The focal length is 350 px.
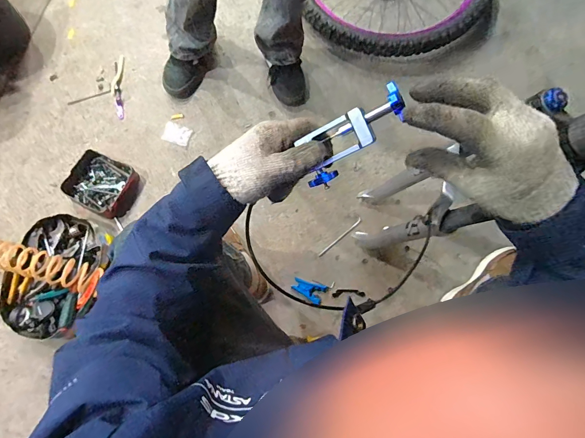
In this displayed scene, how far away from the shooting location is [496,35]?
1126 mm

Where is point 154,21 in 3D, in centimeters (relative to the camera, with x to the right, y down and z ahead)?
(-44.1, -62.9, 108.4)

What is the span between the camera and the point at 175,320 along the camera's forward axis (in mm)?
387

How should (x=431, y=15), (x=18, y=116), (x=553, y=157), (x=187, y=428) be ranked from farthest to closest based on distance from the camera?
(x=431, y=15), (x=18, y=116), (x=553, y=157), (x=187, y=428)

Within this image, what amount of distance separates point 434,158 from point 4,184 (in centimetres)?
113.2

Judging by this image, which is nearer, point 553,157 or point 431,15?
point 553,157

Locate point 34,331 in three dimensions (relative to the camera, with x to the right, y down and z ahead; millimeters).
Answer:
(-653, 286, 835)

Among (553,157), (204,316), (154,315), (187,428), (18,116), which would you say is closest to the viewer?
(187,428)

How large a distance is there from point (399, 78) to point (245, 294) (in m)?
0.95

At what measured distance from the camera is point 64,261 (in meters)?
0.85

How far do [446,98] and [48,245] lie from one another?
96.8 centimetres

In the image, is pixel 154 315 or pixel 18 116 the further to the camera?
pixel 18 116

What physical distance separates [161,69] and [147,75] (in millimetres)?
45

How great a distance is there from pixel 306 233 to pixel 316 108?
389mm

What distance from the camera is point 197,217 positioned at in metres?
0.37

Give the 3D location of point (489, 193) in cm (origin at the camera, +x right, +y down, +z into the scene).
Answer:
(17.8, -2.3, 33.5)

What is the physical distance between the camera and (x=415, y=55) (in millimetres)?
1100

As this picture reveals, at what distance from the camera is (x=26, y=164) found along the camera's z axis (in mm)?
956

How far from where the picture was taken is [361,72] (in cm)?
111.2

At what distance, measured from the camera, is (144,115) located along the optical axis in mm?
1018

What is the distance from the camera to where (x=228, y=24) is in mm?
1128

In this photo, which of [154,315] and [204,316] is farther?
[204,316]

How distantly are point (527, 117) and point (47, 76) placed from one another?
1238 mm
